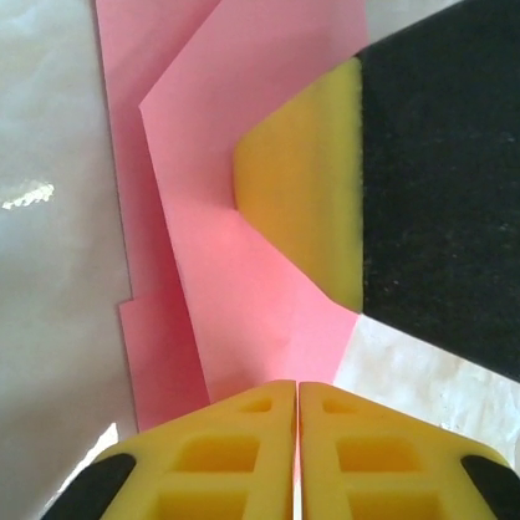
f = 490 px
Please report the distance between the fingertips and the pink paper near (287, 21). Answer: That's about 9.8 cm.
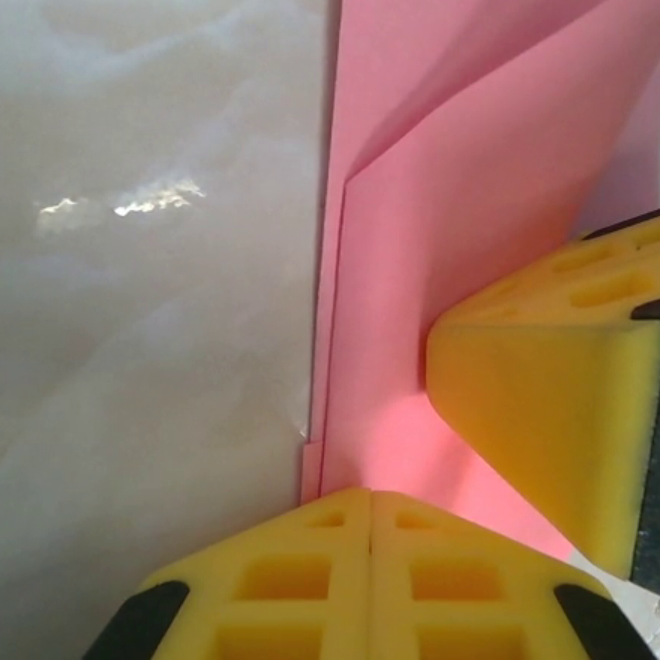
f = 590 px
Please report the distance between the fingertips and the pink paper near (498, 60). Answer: That's about 7.8 cm.
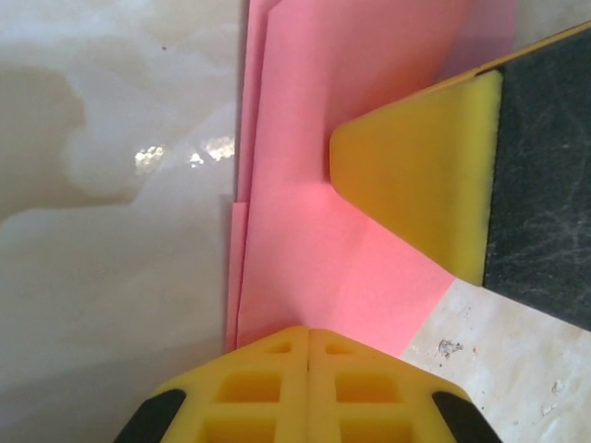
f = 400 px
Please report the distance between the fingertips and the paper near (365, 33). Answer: That's about 7.7 cm.
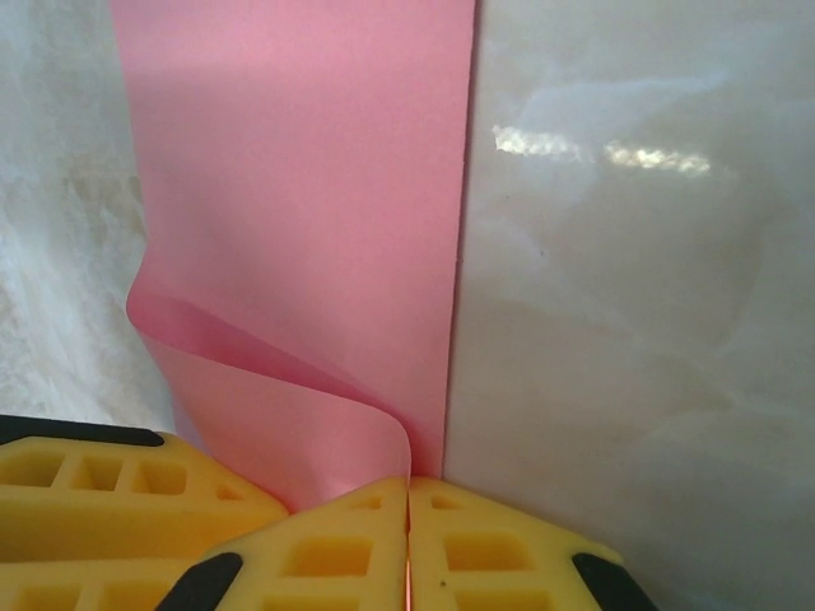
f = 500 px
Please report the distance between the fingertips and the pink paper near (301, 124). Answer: That's about 7.0 cm.
